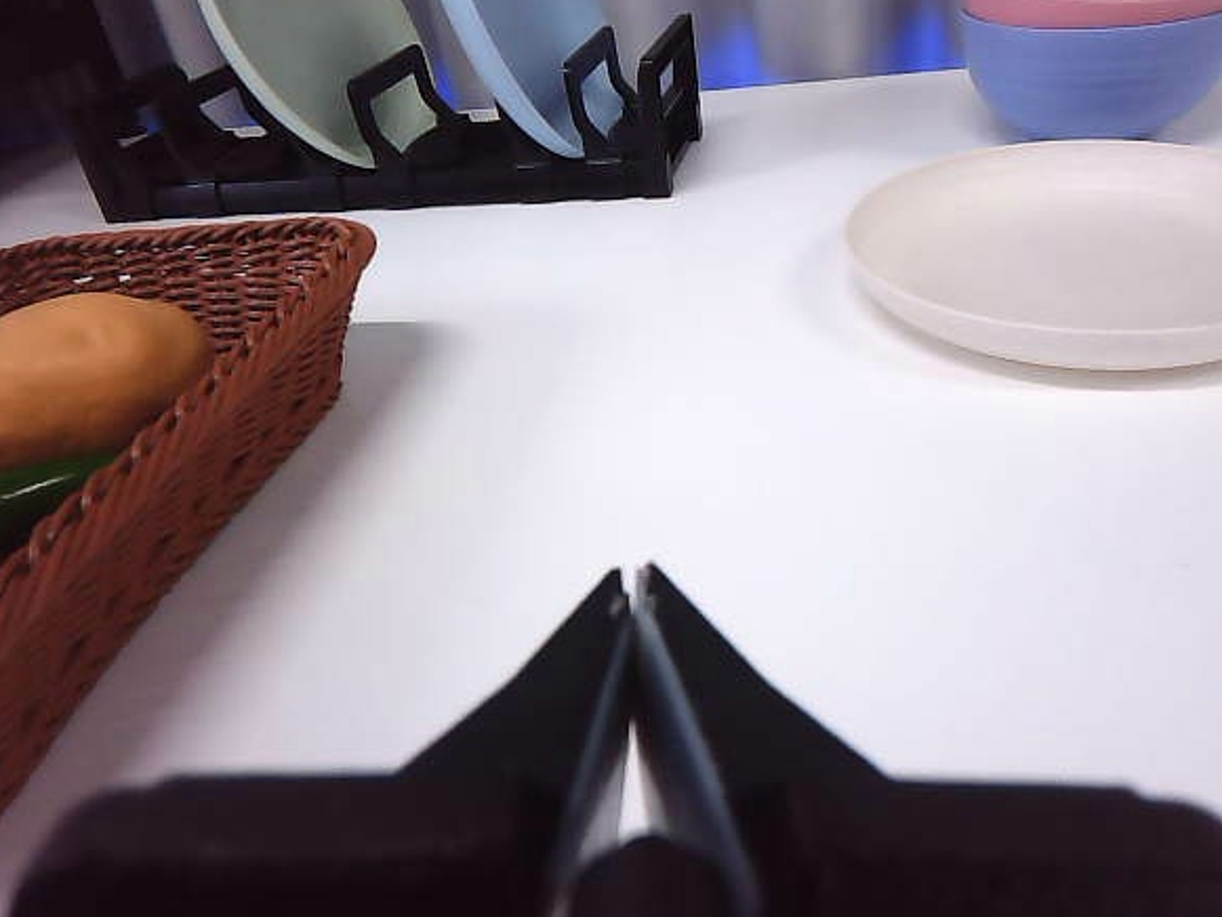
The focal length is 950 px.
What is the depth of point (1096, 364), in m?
0.34
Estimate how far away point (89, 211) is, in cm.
70.8
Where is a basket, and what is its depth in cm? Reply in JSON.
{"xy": [41, 623], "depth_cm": 24.4}
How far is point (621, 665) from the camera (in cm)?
10.6
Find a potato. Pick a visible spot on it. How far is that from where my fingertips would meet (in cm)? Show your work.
Where the fingertips would meet: at (634, 592), depth ≈ 13.4 cm
Potato: at (64, 375), depth ≈ 32.1 cm
Ahead = object depth - fingertip depth = 32.1 - 13.4 = 18.7 cm
Right of the fingertips ≈ -19.2 cm
Down from the fingertips ≈ -3.7 cm
Distance = √(ahead² + right² + down²) = √(18.7² + (-19.2)² + (-3.7)²) = 27.1 cm
